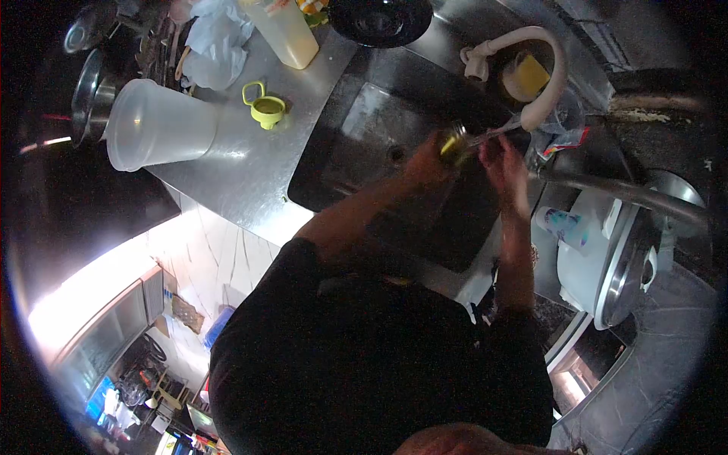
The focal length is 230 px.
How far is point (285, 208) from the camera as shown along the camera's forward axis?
474 mm

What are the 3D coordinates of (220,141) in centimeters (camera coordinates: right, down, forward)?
(-33.8, -18.0, 42.3)

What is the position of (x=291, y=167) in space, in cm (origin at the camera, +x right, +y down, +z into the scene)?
(-16.4, -11.2, 45.1)

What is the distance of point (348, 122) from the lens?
74.4 centimetres

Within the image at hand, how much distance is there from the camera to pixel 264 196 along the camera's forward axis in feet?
1.523

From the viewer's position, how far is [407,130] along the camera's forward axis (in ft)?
2.555

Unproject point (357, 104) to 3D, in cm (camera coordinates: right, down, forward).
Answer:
(-4.7, -40.6, 73.2)

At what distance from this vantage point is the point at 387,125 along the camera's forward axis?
2.510ft

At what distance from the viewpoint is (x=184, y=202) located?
4.257ft

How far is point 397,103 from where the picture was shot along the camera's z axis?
75.2 cm

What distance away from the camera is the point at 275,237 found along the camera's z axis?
1.610 feet

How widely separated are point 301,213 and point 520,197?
42.0 cm

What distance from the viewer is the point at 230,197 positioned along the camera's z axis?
18.22 inches
